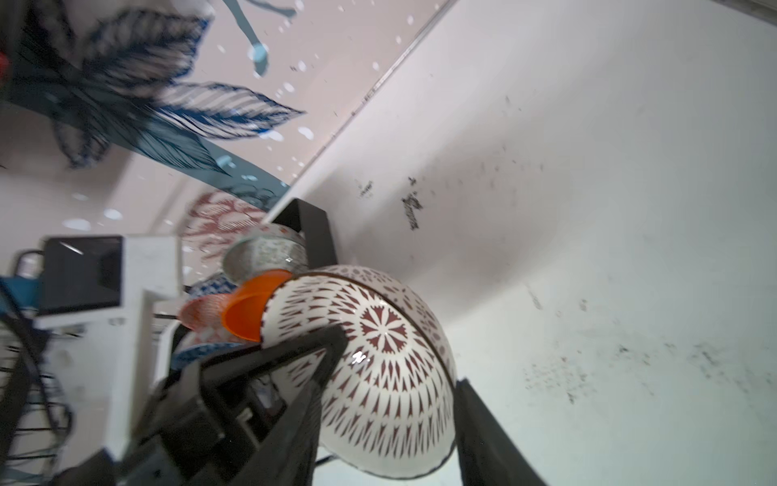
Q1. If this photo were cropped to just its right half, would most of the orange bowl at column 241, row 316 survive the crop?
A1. no

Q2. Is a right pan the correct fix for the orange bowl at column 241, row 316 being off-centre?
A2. no

